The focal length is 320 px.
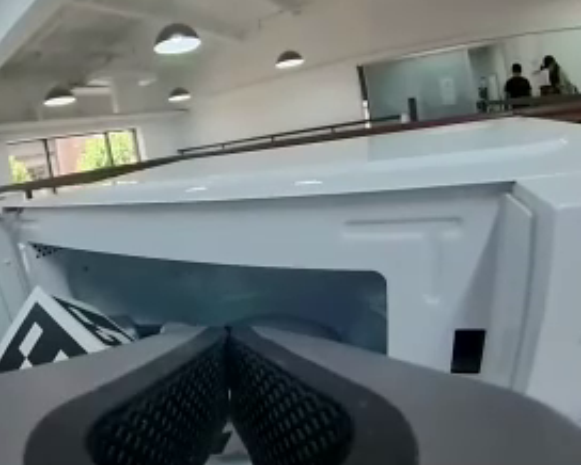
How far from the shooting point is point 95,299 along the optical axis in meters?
0.323

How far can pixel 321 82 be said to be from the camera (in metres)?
5.584

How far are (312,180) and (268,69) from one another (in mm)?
6498

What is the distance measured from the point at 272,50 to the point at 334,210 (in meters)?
6.681

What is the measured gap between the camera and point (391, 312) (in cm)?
13.9

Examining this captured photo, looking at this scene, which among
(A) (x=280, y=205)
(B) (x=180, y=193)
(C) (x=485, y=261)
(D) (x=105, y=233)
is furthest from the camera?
(D) (x=105, y=233)

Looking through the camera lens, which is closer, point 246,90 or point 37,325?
point 37,325

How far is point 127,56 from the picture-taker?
15.775ft

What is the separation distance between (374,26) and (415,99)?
5.099ft

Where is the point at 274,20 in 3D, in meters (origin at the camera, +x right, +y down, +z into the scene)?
(-0.199, -4.201, 5.563)

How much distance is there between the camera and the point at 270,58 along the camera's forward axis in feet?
19.018

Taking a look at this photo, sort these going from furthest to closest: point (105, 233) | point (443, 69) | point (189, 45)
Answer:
1. point (443, 69)
2. point (189, 45)
3. point (105, 233)

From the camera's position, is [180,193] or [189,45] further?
[189,45]

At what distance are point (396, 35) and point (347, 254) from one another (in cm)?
649.0

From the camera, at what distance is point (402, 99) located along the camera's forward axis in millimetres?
5691

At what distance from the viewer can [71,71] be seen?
4.488 meters

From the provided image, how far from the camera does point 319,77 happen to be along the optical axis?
5.577 metres

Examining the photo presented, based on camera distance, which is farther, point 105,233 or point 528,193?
point 105,233

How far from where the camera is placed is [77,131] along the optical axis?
4.717m

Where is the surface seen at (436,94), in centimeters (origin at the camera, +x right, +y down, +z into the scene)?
(278.9, -241.8, 550.6)

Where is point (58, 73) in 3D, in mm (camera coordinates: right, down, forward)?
(-4070, -2698, 4310)

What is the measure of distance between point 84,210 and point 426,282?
0.652 feet

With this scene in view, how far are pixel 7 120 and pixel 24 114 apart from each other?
0.316 meters
